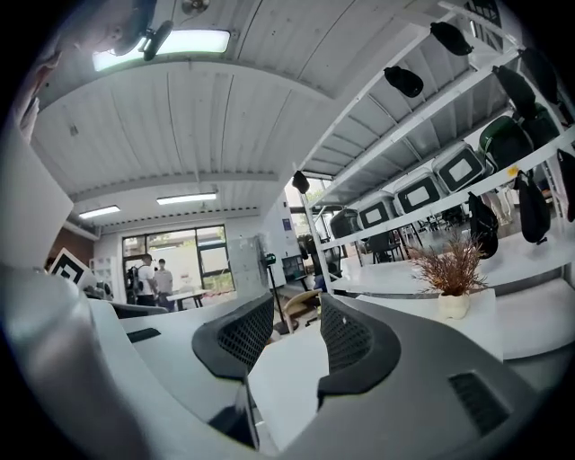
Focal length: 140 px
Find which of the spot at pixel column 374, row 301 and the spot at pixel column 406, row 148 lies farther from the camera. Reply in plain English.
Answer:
The spot at pixel column 406, row 148 is more distant.
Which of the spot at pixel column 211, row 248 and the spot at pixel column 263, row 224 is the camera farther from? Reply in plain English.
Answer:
Probably the spot at pixel column 263, row 224.
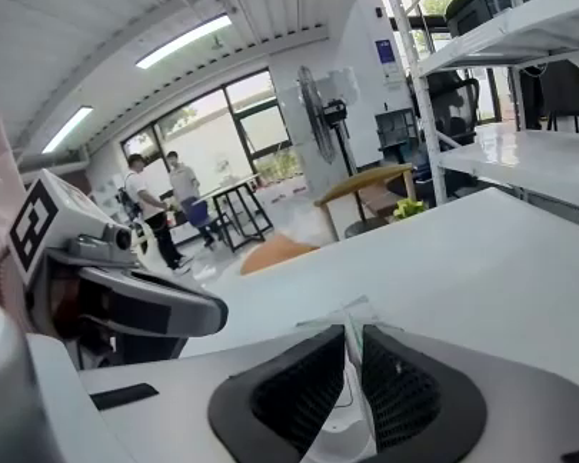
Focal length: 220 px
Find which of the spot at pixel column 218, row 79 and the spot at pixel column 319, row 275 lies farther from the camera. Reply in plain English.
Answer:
The spot at pixel column 218, row 79 is more distant.
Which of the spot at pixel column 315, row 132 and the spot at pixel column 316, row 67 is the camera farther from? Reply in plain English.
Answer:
Probably the spot at pixel column 316, row 67.
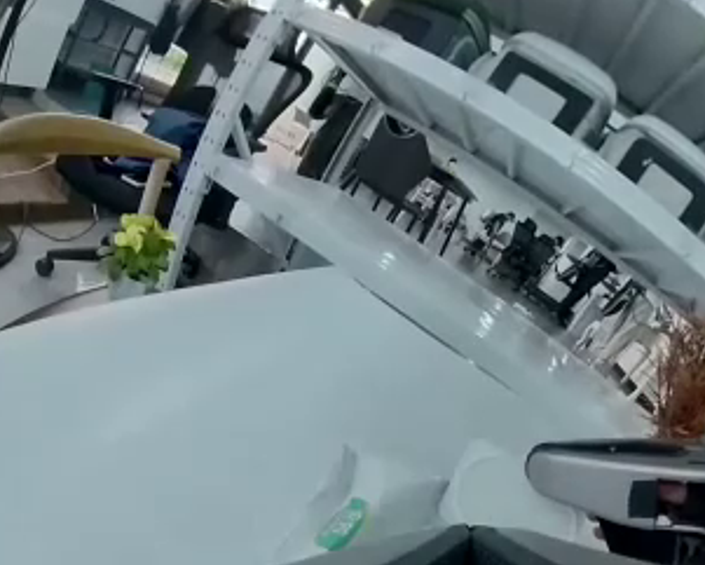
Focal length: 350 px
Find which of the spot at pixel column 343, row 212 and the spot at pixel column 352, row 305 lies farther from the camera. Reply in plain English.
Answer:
The spot at pixel column 343, row 212 is more distant.
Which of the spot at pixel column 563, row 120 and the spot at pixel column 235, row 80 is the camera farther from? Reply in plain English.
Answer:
Probably the spot at pixel column 235, row 80.
